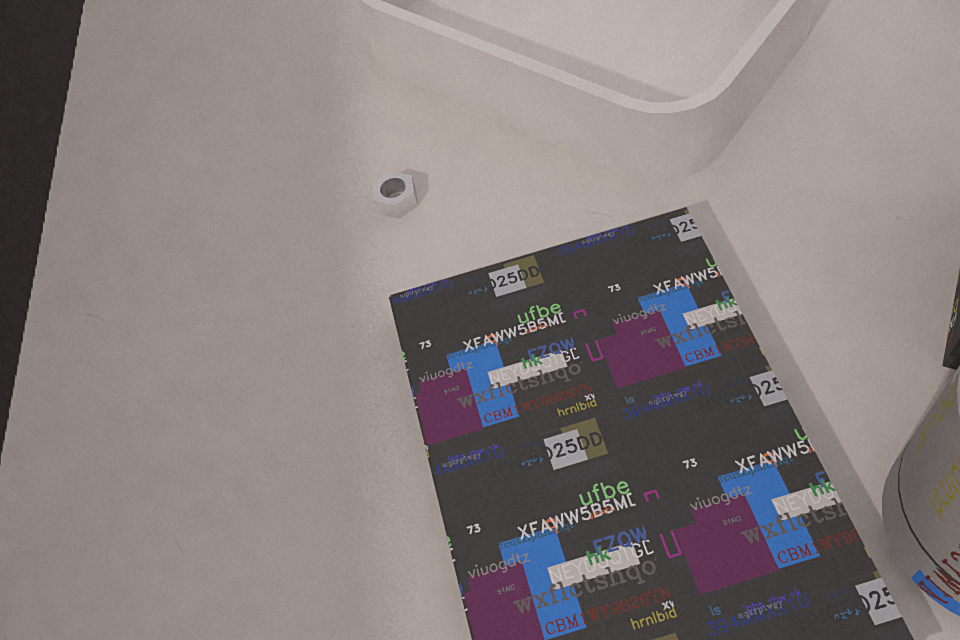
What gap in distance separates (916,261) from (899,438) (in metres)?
0.08

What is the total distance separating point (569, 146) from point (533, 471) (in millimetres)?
175

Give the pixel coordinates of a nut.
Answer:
(393,186)

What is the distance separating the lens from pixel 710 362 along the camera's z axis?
321mm

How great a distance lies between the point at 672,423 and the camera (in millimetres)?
310

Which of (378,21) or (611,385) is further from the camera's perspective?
(378,21)

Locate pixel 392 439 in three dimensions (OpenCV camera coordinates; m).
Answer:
(-0.035, 0.048, 0.346)

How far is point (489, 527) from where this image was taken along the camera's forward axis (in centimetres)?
29.9

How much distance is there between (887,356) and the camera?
0.34 metres

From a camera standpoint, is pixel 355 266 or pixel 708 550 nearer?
pixel 708 550

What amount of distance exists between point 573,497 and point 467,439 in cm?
4.5

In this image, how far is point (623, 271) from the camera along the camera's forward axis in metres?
0.35

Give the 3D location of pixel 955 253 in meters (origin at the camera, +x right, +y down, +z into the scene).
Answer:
(0.197, -0.028, 0.355)

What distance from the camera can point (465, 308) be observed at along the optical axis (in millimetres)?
350

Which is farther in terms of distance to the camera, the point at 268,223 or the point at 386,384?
the point at 268,223

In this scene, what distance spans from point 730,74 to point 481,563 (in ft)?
0.76

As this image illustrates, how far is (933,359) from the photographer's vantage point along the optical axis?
33.1 centimetres

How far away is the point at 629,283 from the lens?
0.34 metres
